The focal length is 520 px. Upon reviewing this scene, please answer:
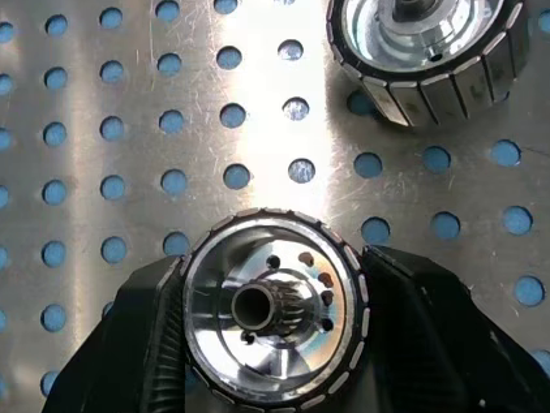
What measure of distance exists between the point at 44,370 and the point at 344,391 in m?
0.070

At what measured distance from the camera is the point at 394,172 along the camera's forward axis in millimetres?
116

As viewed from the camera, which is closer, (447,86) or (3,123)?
(447,86)

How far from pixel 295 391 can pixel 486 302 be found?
0.046 meters

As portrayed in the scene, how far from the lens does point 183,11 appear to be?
0.129 m

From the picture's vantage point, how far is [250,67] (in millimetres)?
125

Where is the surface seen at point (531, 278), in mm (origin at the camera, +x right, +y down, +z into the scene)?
(52, 15, 109)

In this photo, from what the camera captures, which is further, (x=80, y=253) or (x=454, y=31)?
(x=80, y=253)

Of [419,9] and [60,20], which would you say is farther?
[60,20]

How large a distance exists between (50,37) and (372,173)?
0.302 ft

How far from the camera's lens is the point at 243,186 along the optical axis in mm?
120

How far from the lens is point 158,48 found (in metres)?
0.127

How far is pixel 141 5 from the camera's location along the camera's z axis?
0.130 meters

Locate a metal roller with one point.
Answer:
(275, 308)

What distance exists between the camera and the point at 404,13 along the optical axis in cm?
10.0

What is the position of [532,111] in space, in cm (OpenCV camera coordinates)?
(5.6, -2.1, 11.5)

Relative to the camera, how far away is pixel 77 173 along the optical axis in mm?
125

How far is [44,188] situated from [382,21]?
0.291 feet
